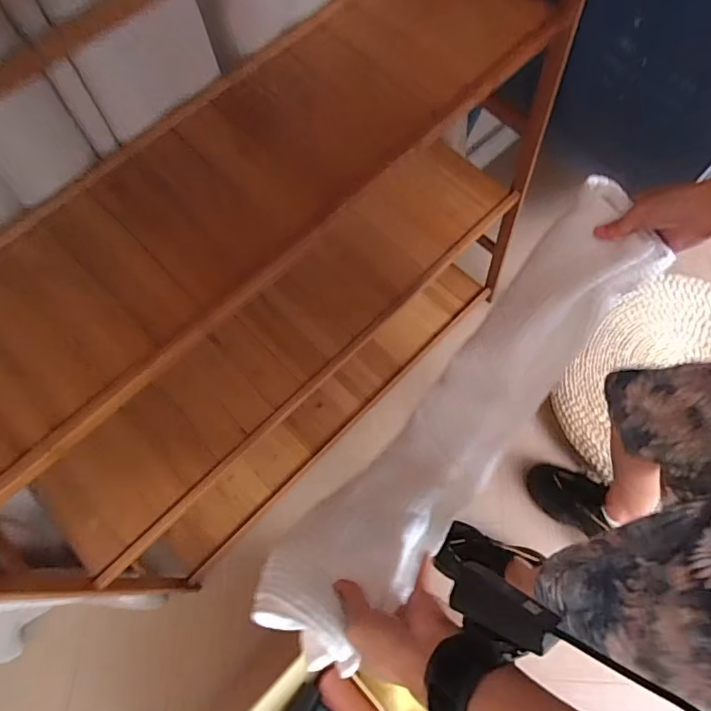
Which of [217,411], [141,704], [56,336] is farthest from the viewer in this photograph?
[141,704]

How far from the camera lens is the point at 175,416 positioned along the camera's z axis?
0.844m

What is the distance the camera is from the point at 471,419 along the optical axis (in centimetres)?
86.7

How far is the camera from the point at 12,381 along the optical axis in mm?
487

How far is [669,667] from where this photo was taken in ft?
1.463

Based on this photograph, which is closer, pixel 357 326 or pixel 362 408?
pixel 357 326

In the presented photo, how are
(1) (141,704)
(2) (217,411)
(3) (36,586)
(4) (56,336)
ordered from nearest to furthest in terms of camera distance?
(4) (56,336), (3) (36,586), (2) (217,411), (1) (141,704)

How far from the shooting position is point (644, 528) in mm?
577

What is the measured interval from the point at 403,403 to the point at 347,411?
159 millimetres

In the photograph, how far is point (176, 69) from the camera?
62.4 centimetres

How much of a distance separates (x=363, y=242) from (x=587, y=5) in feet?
1.474

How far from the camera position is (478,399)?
86.3 cm

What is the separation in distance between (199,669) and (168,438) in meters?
0.719

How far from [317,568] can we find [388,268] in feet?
1.843

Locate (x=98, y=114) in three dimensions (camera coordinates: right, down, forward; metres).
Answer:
(-0.288, -0.269, 0.561)

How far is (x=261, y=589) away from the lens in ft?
1.472

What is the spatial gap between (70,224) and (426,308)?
34.22 inches

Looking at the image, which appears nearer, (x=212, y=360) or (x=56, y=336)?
(x=56, y=336)

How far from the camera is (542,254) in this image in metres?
0.669

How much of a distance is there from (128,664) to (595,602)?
1.099 meters

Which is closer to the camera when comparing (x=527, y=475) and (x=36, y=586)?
(x=36, y=586)

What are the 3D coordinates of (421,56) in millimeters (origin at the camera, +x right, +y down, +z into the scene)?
(84, -377, 633)

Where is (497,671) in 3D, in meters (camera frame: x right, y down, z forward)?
(0.092, 0.204, 0.324)
